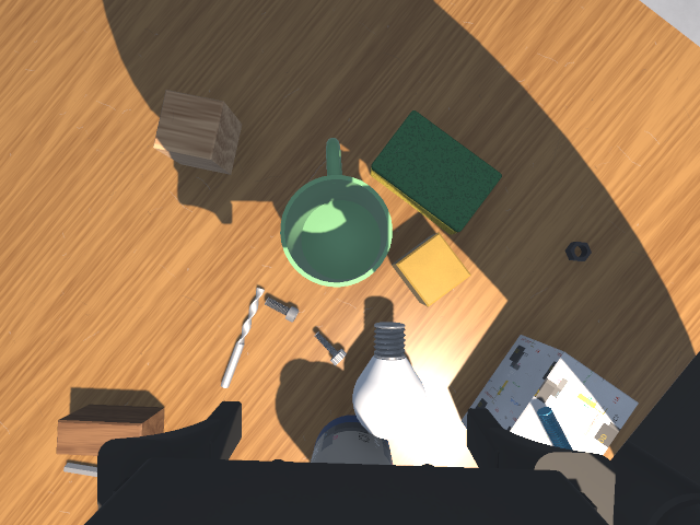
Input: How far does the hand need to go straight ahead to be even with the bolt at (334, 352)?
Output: Only counting the approach direction, the bolt at (334, 352) is forward of the fingertip plane by 17.4 cm.
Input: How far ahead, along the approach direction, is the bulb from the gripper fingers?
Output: The approach depth from the fingertips to the bulb is about 13.0 cm.
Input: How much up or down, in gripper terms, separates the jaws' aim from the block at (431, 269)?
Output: The up/down offset of the block at (431, 269) from the tool axis, in the gripper's own frame, is 4.9 cm up.
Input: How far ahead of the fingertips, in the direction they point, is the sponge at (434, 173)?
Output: The forward offset of the sponge at (434, 173) from the gripper's fingertips along the gripper's pointing direction is 16.6 cm.
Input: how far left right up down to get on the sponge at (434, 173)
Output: Before approaching the sponge at (434, 173), the arm must first move 6.5 cm right and 12.7 cm up.
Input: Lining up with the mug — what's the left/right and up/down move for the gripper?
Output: Relative to where the gripper currently aims, the mug lies 1.7 cm left and 8.5 cm up.
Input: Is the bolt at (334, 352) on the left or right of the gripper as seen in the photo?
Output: Compared with the jaws, the bolt at (334, 352) is off to the left.
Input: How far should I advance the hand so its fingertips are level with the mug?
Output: Moving straight along its axis, the tool tip reaches the level of the mug after 18.7 cm.
